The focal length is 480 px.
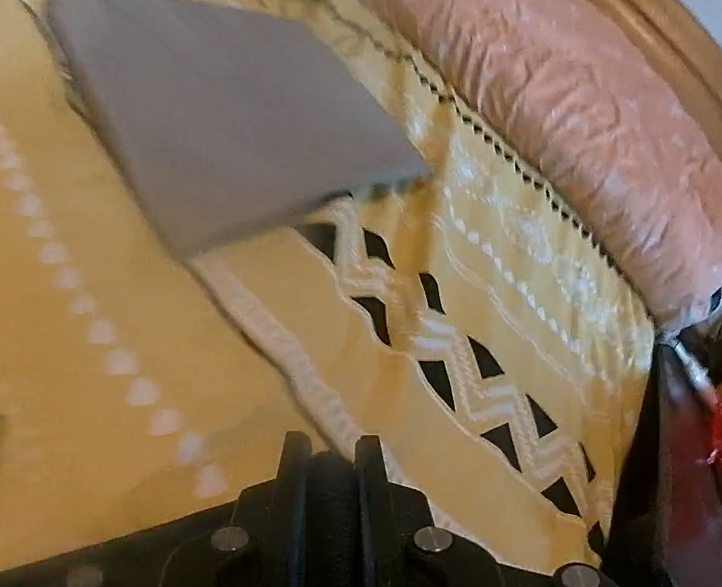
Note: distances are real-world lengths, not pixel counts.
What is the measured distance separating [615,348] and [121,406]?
532 millimetres

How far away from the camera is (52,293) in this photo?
197 mm

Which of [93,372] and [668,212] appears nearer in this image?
[93,372]

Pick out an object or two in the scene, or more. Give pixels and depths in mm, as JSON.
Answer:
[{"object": "pink pillow", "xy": [534, 41], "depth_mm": 604}]

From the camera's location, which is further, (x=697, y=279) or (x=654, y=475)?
(x=697, y=279)

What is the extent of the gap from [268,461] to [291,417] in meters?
0.031

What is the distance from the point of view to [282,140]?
1.197 ft

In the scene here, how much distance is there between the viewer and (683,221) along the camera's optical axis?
1.843 feet

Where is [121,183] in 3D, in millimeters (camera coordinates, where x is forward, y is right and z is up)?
(263, -147, 70)

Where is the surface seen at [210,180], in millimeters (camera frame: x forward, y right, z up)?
(299, -99, 76)

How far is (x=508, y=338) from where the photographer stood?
0.408m

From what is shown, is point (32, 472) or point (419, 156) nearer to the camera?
point (32, 472)

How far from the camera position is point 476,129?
1.993 ft

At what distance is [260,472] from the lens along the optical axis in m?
0.213

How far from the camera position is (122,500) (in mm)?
164

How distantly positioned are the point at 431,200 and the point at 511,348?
16.6cm

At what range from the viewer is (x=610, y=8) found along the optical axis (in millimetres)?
749

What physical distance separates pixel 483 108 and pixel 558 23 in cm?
24.1
